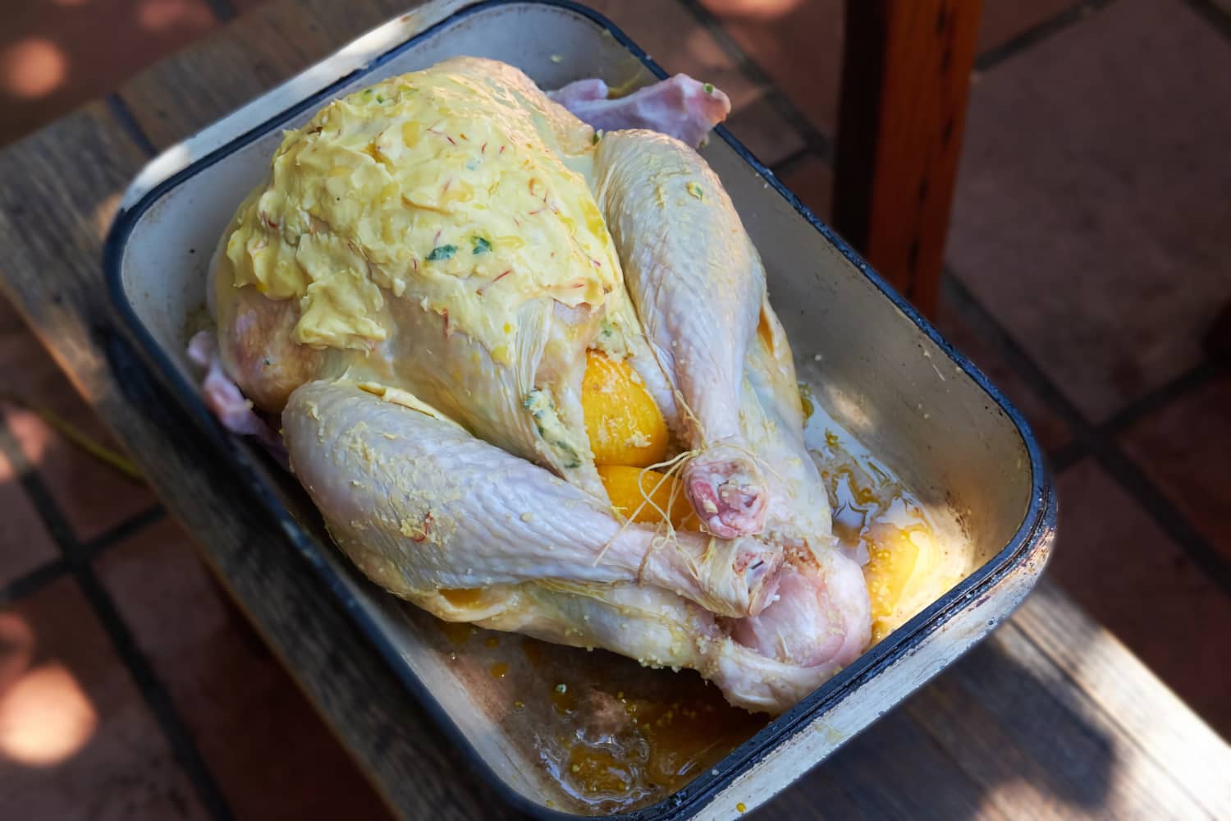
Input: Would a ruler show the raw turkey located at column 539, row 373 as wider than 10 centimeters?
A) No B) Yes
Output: B
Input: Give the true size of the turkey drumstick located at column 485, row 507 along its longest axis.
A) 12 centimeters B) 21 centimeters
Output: B
